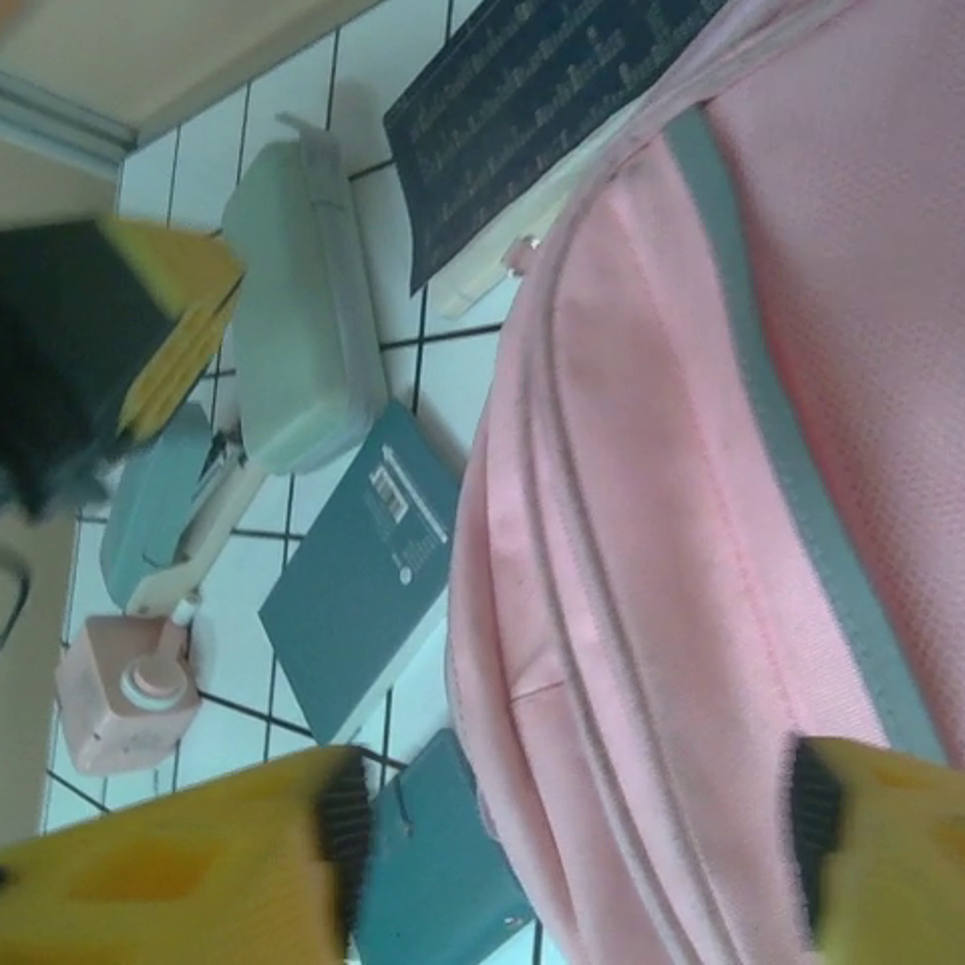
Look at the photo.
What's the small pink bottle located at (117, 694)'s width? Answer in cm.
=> 8.7 centimetres
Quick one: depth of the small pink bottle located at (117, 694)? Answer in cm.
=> 44.9 centimetres
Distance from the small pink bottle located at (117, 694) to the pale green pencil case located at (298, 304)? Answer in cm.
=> 25.2 centimetres
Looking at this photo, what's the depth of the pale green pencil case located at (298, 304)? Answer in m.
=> 0.377 metres
